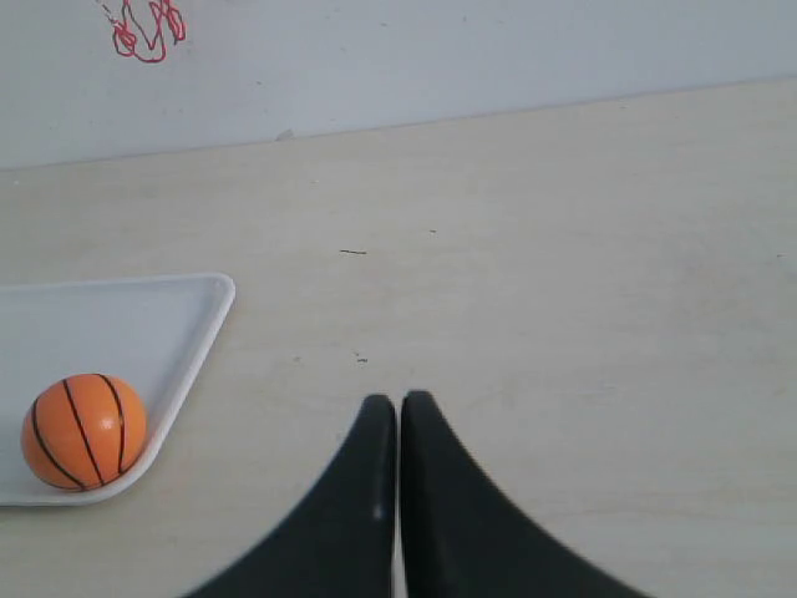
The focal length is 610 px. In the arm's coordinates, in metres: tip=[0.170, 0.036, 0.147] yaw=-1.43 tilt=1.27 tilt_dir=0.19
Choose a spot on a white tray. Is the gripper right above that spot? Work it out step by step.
White tray: pixel (151, 313)
Going straight down, the gripper lands: below the picture
Error right in the picture ≈ -0.208 m
Error up in the picture ≈ 0.267 m
Picture right, in the arm's axes = (cos(yaw), sin(yaw)) = (cos(-1.43), sin(-1.43)) = (0.140, -0.990)
Picture up, in the arm's axes = (-sin(yaw), cos(yaw)) = (0.990, 0.140)
Move = error right × picture right + error up × picture up = -0.208 × (0.140, -0.990) + 0.267 × (0.990, 0.140) = (0.235, 0.243) m
New position = tip + move = (0.170, 0.036) + (0.235, 0.243) = (0.405, 0.279) m
Length of the move = √(0.235² + 0.243²) = 0.338 m
Lined up (within 0.02 m)? 0.338 ≥ 0.02, so no
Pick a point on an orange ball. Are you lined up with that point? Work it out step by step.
Orange ball: pixel (82, 431)
Going straight down, the gripper lands: below the picture
Error right in the picture ≈ -0.177 m
Error up in the picture ≈ 0.123 m
Picture right, in the arm's axes = (cos(yaw), sin(yaw)) = (cos(-1.43), sin(-1.43)) = (0.140, -0.990)
Picture up, in the arm's axes = (-sin(yaw), cos(yaw)) = (0.990, 0.140)
Move = error right × picture right + error up × picture up = -0.177 × (0.140, -0.990) + 0.123 × (0.990, 0.140) = (0.097, 0.192) m
New position = tip + move = (0.170, 0.036) + (0.097, 0.192) = (0.267, 0.228) m
Length of the move = √(0.097² + 0.192²) = 0.215 m
Lined up (within 0.02 m)? 0.215 ≥ 0.02, so no
